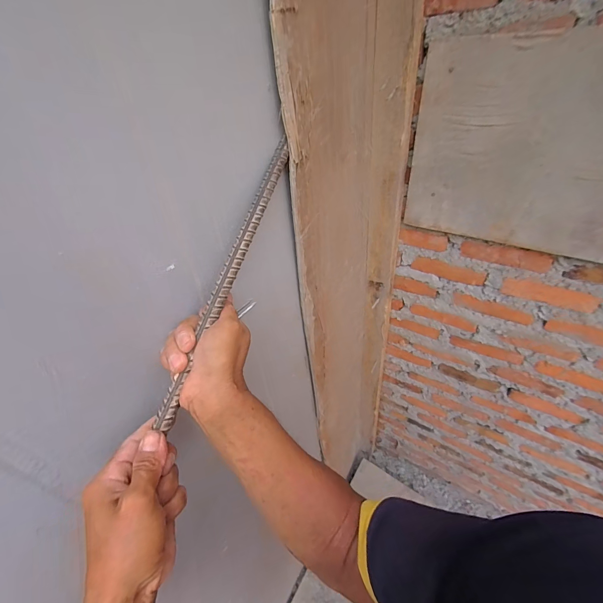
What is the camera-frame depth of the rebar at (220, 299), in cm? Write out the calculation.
Edge pixels: (286, 139), (160, 431)
True size parallel to the image plane ≈ 33.2 cm
Apparent size = √((286 − 160)² + (431 − 139)²) = 318 px
Focal length ≈ 320 px
Depth = focal length × true size ÷ apparent size = 320 × 33.2 ÷ 318 = 33.4 cm
